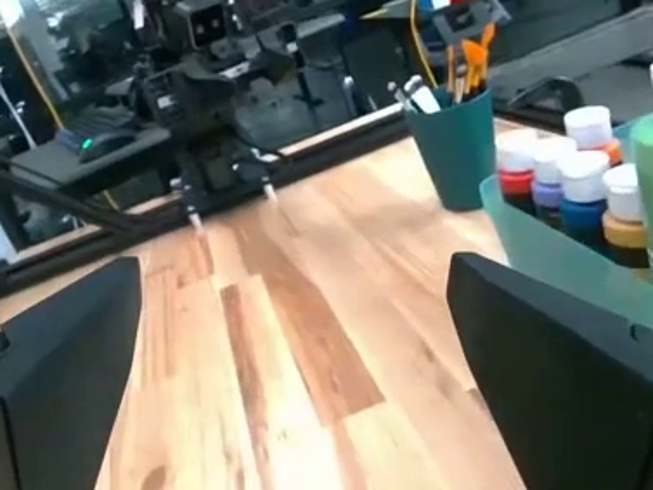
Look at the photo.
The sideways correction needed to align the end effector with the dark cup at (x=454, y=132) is 167 mm right.
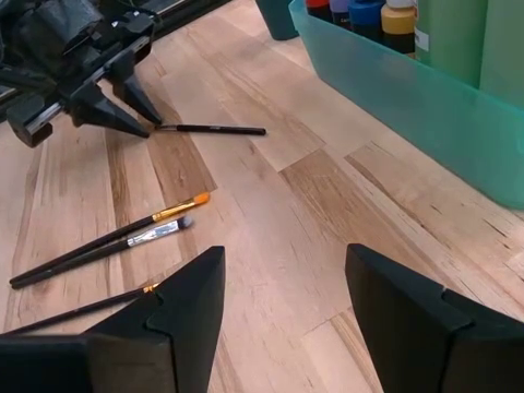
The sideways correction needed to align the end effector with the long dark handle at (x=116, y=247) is 118 mm left.
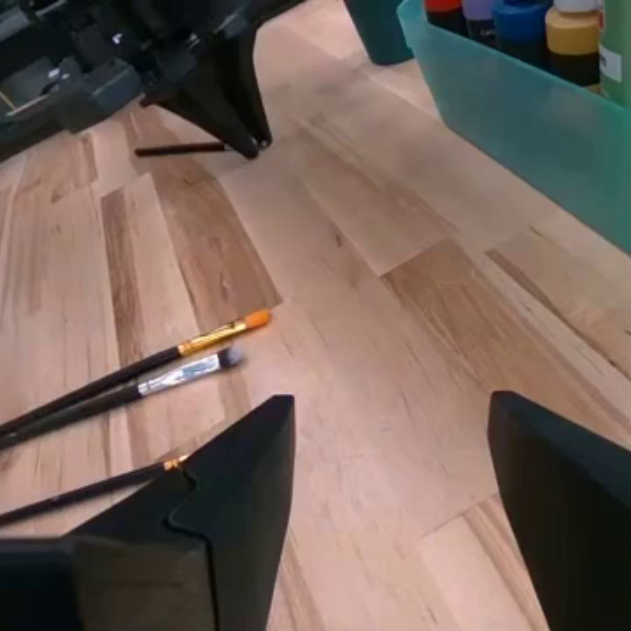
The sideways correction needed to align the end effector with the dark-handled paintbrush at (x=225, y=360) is 67 mm left.
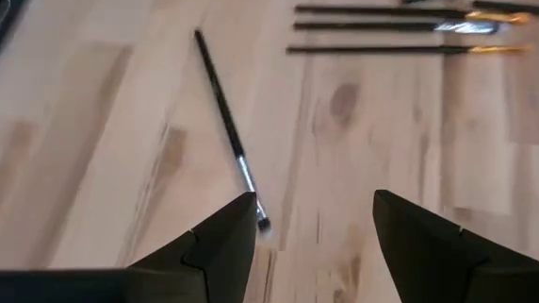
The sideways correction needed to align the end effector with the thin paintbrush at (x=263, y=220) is 28 mm left.
